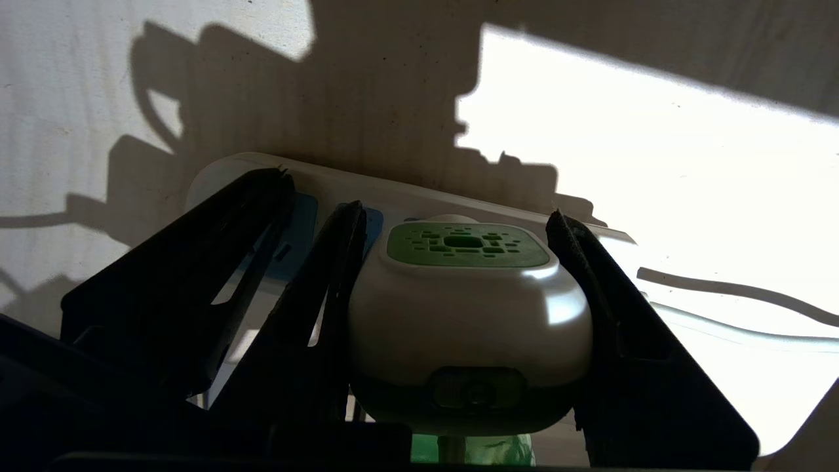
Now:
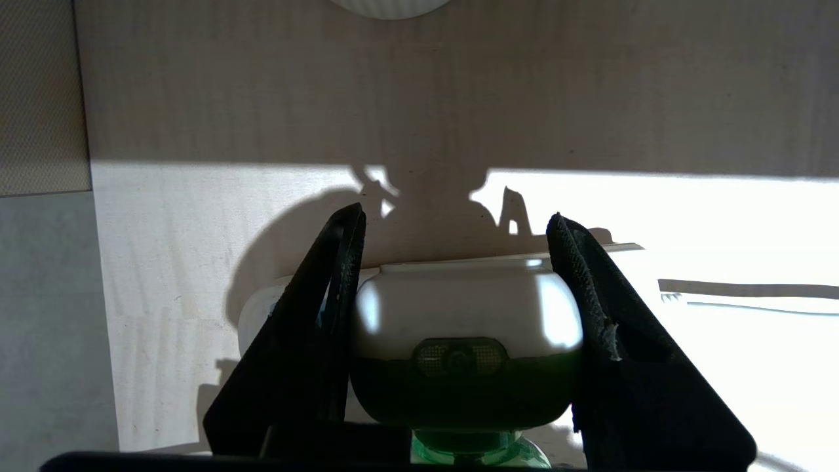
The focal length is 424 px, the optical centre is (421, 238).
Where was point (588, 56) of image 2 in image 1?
out of view
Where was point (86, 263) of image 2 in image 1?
out of view
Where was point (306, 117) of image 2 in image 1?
out of view
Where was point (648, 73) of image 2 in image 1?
out of view
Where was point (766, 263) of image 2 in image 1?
[753, 133]
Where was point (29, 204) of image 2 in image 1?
out of view
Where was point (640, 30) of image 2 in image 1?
out of view
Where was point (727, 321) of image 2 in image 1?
[688, 185]
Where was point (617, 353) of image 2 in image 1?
on the gripper
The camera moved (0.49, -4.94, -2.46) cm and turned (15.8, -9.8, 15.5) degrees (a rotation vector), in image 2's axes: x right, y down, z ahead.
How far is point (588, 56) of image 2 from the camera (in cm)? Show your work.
Same point in image 1: out of view, so can't triangulate
Depth by eye ~ 18.2 cm
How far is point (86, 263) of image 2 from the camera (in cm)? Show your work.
Same point in image 1: out of view, so can't triangulate
Depth by eye ~ 20.1 cm
